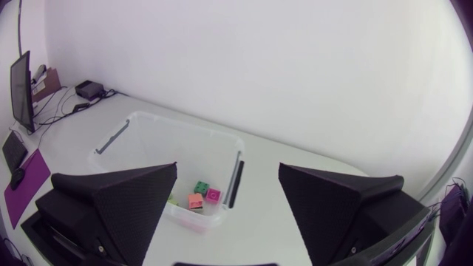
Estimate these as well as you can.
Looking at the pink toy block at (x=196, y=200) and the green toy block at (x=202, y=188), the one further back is the green toy block.
